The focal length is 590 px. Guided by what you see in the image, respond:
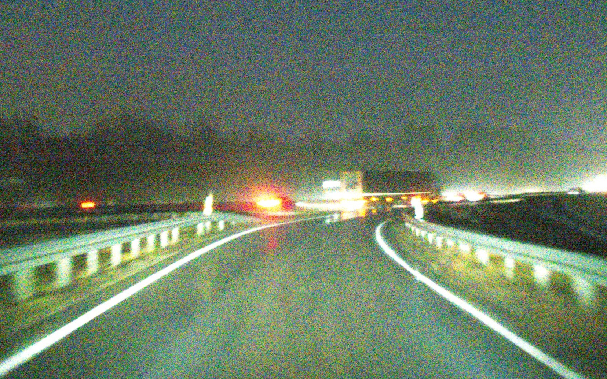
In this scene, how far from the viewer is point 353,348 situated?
5.94 metres

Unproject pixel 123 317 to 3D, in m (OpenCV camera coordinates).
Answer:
(-2.17, 1.48, 7.13)

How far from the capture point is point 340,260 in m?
13.7

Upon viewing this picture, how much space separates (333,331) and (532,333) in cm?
232

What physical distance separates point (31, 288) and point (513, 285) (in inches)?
294

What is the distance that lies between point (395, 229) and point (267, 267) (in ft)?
38.9

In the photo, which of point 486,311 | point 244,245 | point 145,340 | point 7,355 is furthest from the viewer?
point 244,245

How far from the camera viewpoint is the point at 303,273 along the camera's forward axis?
11.3 meters

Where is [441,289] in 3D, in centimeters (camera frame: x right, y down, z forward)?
(231, 160, 994)

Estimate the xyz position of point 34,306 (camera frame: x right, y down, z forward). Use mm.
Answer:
(-3454, 1435, 7587)

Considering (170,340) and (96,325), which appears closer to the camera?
(170,340)

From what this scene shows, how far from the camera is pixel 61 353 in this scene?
18.6ft

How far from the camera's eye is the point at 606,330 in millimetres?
6276

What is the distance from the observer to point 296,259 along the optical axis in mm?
13788

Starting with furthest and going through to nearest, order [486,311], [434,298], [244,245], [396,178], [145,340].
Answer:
[396,178]
[244,245]
[434,298]
[486,311]
[145,340]

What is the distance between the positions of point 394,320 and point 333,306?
1078 mm

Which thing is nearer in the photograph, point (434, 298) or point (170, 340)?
point (170, 340)

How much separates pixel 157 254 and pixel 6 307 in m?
6.53

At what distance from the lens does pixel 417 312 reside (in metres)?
7.74

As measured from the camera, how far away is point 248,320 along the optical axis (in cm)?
720

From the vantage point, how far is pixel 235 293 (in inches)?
351

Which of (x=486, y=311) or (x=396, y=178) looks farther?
(x=396, y=178)

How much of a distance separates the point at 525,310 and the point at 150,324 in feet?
15.7
